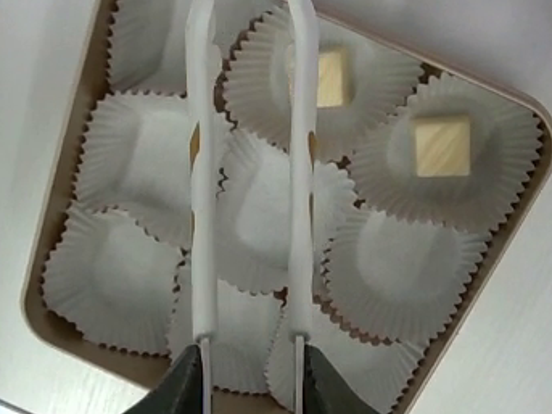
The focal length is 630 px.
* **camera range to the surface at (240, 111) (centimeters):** 28
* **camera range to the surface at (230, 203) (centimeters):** 30
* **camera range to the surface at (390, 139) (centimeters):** 28
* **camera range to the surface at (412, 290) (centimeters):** 30
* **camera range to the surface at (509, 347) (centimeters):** 32
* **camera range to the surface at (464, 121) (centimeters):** 27
